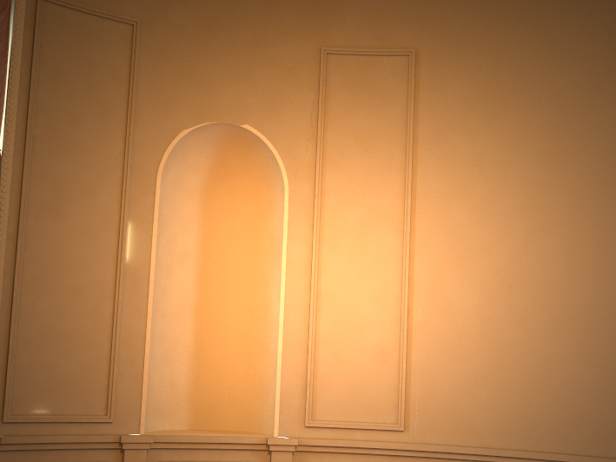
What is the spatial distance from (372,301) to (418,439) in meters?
1.04

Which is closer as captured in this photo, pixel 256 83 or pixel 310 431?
pixel 310 431

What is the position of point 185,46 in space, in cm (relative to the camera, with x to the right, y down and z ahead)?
(-89, -133, 572)

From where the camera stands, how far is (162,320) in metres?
5.65

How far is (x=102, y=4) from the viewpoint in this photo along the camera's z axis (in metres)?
5.51

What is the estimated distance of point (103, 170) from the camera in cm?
535

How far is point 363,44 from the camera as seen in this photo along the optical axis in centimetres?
592

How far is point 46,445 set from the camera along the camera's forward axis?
4.88 m

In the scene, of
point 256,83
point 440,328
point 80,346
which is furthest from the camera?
point 256,83

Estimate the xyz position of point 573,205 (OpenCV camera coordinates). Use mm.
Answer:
(1819, -174, 5262)

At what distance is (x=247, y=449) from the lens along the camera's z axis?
17.6 ft

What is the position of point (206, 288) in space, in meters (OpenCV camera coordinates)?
(-0.78, 0.45, 5.93)

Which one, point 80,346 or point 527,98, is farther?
point 527,98

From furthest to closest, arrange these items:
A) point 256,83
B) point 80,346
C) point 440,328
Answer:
point 256,83 → point 440,328 → point 80,346

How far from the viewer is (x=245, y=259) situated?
5.97m

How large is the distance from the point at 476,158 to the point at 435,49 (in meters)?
0.90

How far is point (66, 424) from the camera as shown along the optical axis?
4.98 meters

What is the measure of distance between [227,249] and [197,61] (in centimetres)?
141

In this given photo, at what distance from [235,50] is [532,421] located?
3.40 m

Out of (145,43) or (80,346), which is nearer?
(80,346)

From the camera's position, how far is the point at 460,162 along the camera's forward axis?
563cm

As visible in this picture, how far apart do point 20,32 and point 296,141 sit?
6.52 ft

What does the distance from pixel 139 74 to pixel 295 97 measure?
3.73ft
